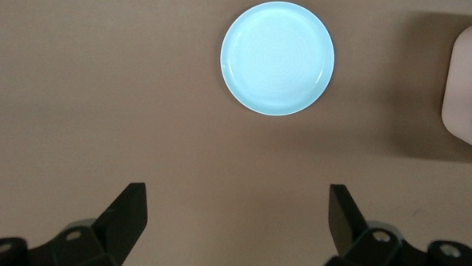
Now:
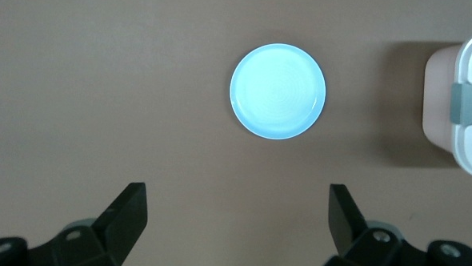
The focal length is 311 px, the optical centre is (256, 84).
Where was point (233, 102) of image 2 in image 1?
[223, 69]
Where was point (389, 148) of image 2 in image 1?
[400, 135]
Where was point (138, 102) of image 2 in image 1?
[112, 60]
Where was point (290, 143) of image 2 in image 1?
[286, 120]
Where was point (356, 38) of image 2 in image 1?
[376, 3]
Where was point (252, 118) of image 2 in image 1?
[245, 88]
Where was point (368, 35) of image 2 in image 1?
[390, 1]
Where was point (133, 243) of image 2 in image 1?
on the gripper
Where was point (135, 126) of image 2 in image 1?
[108, 88]
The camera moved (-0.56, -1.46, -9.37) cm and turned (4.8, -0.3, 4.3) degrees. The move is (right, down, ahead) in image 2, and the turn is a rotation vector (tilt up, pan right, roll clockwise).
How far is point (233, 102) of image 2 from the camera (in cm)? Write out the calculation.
Same point in image 1: (223, 69)
Lens distortion: small
Corrected for the turn = (223, 69) rotated by (-4.8, 0.3, -4.3) degrees = (225, 98)
Shift in x = 225 - 233 = -8 px, too small to triangulate
Depth by eye ≈ 60.3 cm
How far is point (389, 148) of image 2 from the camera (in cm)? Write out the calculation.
Same point in image 1: (400, 135)
Lens distortion: small
Corrected for the turn = (400, 135) rotated by (-4.8, 0.3, -4.3) degrees = (409, 151)
Shift in x = 409 - 389 = 20 px
Pixels from centre = 409 - 256 = 153 px
Depth = (focal length · move right - pixels from centre · move ahead) / shift = (311 · (-0.56) - 153 · (-9.37)) / 20 = (-174.16 - (-1433.61)) / 20 = 1259.45 / 20 = 63.0 cm
